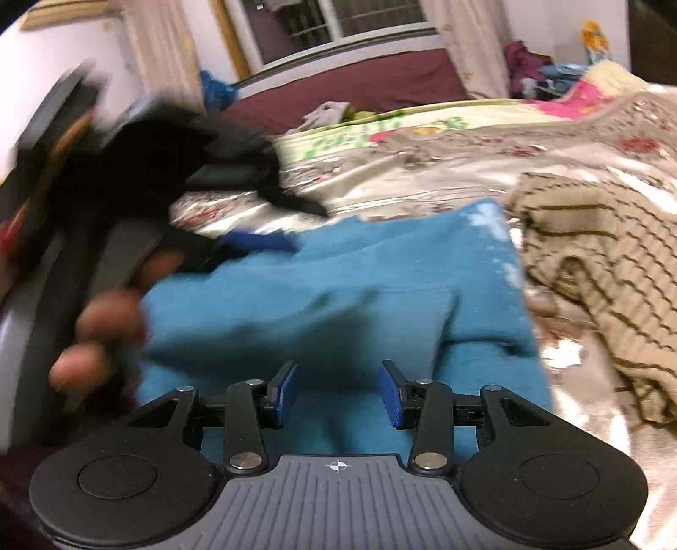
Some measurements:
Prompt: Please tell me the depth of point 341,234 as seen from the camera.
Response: 0.364 meters

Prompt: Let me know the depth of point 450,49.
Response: 1.320 meters

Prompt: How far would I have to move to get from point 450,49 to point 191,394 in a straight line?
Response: 1.991 meters

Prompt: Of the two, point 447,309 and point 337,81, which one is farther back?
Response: point 337,81

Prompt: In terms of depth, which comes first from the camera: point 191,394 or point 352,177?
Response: point 191,394

